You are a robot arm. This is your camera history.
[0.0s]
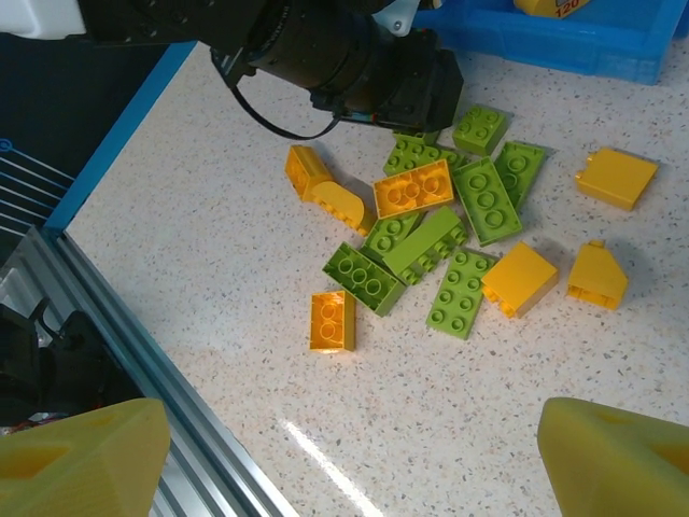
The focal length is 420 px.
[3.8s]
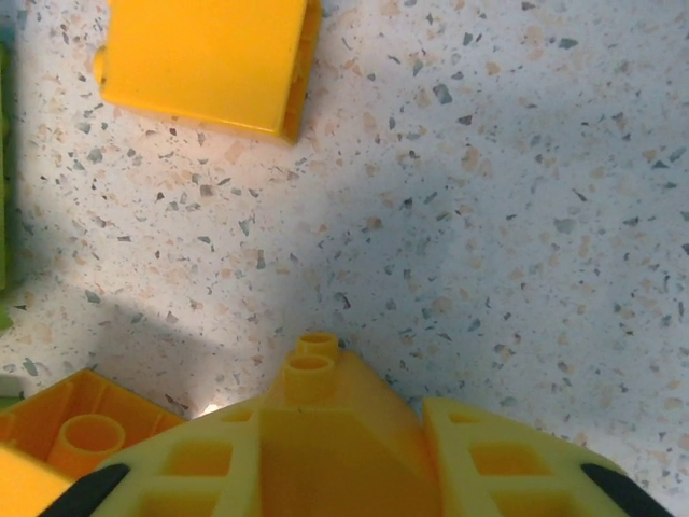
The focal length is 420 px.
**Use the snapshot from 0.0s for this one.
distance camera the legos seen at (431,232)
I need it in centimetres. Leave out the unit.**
31.7

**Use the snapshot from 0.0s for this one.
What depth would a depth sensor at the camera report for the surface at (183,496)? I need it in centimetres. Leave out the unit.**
37.4

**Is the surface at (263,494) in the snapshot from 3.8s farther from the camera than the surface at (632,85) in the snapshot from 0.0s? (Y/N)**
N.

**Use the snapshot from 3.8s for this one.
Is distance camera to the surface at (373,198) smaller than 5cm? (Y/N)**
N.

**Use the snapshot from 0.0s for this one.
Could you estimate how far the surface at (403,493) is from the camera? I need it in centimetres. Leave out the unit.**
29.8

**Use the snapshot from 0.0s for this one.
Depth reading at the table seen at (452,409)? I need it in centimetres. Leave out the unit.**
30.1

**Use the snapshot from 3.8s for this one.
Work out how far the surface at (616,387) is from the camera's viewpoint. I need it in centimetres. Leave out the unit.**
9.7

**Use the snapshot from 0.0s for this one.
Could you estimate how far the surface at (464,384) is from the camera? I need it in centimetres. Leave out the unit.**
30.3

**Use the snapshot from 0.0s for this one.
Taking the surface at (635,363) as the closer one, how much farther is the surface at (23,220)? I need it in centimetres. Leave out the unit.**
35.9

